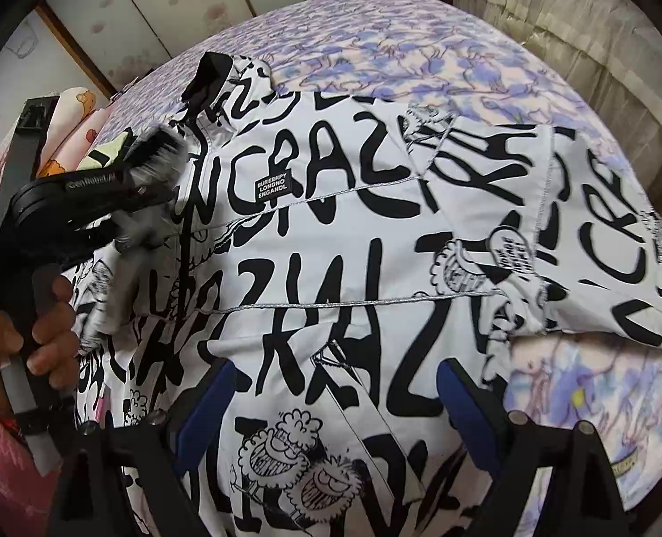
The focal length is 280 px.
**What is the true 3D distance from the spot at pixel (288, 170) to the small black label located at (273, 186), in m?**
0.024m.

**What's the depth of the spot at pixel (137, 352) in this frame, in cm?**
22.9cm.

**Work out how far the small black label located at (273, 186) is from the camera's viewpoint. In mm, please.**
283mm.

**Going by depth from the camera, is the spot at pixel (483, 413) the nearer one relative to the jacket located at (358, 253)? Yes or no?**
Yes.

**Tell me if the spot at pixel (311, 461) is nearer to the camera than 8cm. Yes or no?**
No.

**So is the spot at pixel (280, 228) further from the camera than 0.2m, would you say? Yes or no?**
Yes.

